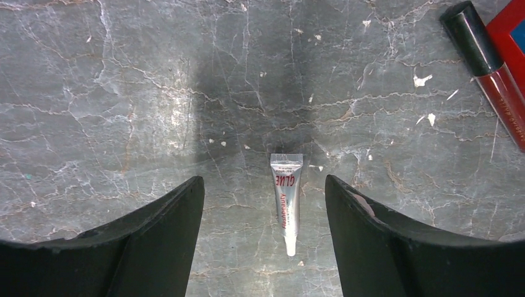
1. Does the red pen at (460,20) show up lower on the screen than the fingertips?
No.
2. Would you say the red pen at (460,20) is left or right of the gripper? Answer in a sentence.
That's right.
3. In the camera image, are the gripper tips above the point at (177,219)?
Yes.
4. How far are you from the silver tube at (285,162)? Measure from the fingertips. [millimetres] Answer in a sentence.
I'd put it at 19 mm.
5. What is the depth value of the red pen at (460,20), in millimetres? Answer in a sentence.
The red pen at (460,20) sits about 132 mm away.
